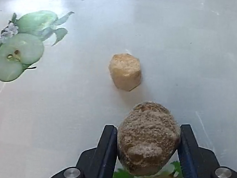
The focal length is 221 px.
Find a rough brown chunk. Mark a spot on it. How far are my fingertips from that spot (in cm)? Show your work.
Where the fingertips would meet: at (146, 132), depth ≈ 13.1 cm
Rough brown chunk: at (149, 148), depth ≈ 10.3 cm
Ahead = object depth − fingertip depth = 10.3 − 13.1 = -2.8 cm
Right of the fingertips ≈ 0.1 cm
Down from the fingertips ≈ 0.1 cm
Distance = √(ahead² + right² + down²) = √((-2.8)² + 0.1² + 0.1²) = 2.8 cm
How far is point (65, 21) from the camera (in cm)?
21.2
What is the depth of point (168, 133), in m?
0.108
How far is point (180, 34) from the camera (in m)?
0.216
